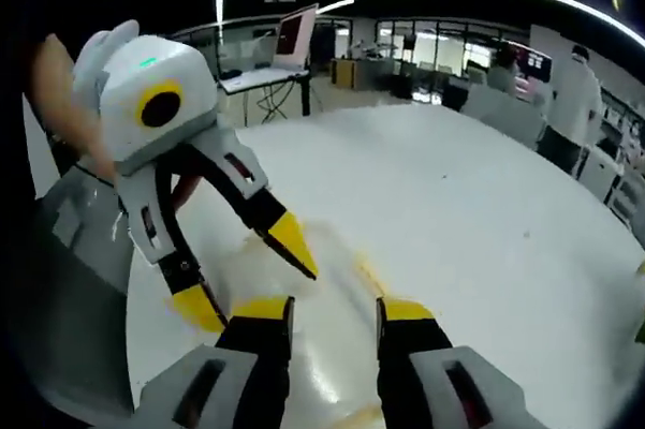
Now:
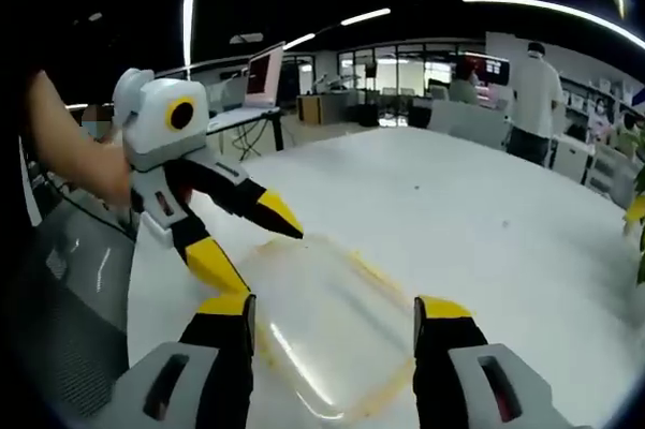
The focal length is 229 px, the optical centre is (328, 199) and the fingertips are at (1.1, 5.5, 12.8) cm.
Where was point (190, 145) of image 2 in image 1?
[189, 129]
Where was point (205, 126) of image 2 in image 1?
[205, 101]
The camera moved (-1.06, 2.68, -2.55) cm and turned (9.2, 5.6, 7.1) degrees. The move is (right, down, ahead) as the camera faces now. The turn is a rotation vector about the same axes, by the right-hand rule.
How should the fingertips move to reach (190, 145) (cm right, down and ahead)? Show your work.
Same point in image 1: (189, 129)
Lens distortion: too large to triangulate
Depth by eye ≈ 17.5 cm
Right of the camera ≈ -12.4 cm
Down from the camera ≈ -4.9 cm
Offset = (right, down, depth) - fingertips = (-12.4, -4.9, 17.5) - (1.1, 5.5, 12.8) = (-13.5, -10.4, 4.7) cm
If I closed now, would that point be between the fingertips? no
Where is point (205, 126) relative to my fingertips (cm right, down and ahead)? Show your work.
Same point in image 1: (205, 101)
Lens distortion: too large to triangulate
Depth by eye ≈ 17.7 cm
Right of the camera ≈ -11.0 cm
Down from the camera ≈ -6.7 cm
Offset = (right, down, depth) - fingertips = (-11.0, -6.7, 17.7) - (1.1, 5.5, 12.8) = (-12.1, -12.2, 4.9) cm
If I closed now, would that point be between the fingertips? no
